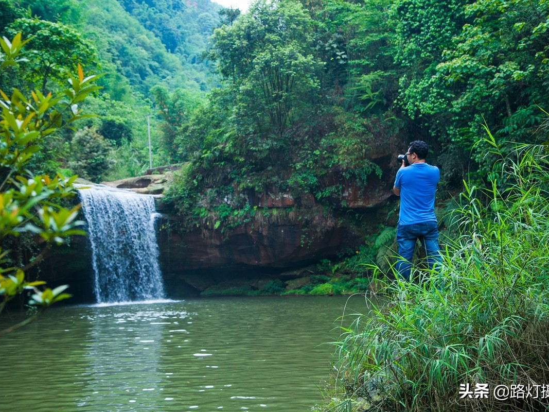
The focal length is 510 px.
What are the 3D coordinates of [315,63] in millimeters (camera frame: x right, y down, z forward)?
(1367, -4801, 17167)

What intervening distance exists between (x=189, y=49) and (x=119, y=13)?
28.7 ft

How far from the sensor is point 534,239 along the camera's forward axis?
3.90 meters

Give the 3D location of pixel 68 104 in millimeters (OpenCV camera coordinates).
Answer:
(-922, -455, 2292)

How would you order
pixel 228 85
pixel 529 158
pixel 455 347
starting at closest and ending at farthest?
pixel 455 347 → pixel 529 158 → pixel 228 85

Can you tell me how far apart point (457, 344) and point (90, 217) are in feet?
48.8

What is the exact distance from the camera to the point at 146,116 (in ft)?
137

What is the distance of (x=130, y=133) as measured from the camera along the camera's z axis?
33.0m

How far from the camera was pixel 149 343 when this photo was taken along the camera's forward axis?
8.01 metres

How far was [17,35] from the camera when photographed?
2068 mm

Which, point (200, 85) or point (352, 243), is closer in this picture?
point (352, 243)

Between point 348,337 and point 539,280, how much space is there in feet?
4.63

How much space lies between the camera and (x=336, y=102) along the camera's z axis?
18.1 metres

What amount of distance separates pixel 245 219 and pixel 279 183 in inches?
64.7

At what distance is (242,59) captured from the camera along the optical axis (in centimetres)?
1775

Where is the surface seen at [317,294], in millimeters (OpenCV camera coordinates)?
(1378, 2812, 16277)

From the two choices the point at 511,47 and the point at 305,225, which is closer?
the point at 511,47

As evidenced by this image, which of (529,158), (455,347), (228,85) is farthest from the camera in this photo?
(228,85)

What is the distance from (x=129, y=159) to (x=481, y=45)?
2349 centimetres

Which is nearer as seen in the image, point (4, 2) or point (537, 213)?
point (537, 213)

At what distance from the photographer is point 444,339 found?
3.50 m

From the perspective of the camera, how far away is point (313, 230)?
17.0 metres

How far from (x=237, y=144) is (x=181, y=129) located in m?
6.57
